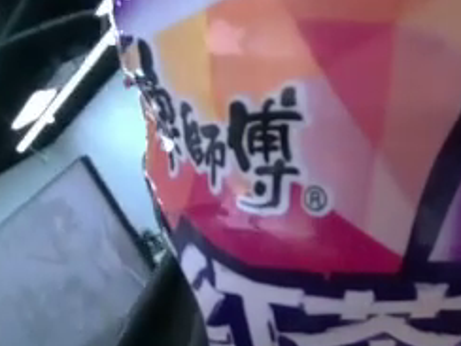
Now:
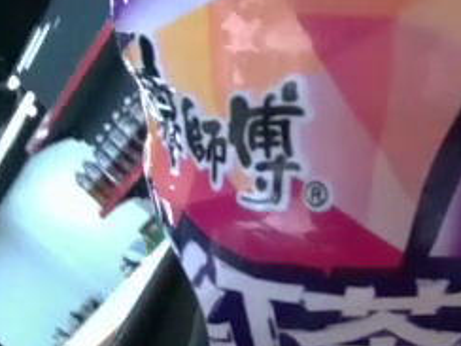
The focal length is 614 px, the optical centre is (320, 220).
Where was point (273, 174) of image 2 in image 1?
moved
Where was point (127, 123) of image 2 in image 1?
hidden
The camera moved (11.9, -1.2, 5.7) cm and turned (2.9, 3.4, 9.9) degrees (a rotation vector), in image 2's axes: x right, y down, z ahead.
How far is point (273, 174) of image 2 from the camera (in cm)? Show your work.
Same point in image 1: it moved, so can't triangulate
Depth by eye ≈ 6.2 cm
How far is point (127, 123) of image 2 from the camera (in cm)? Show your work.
Same point in image 1: hidden, so can't triangulate
Depth by eye ≈ 216.7 cm
